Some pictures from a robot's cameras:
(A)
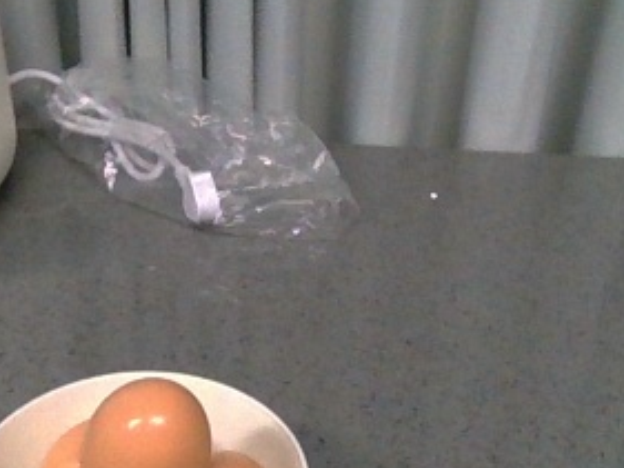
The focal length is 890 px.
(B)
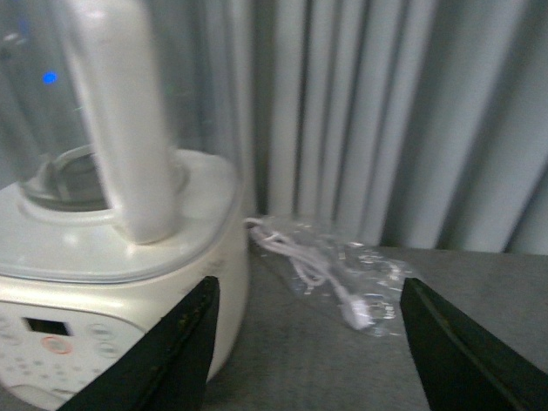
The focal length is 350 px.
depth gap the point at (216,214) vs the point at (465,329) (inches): 8
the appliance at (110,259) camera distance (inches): 9
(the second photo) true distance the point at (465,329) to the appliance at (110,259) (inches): 8
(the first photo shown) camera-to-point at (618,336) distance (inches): 19
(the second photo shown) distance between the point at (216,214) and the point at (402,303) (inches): 8
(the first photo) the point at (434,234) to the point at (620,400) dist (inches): 7
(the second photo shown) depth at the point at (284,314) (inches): 16
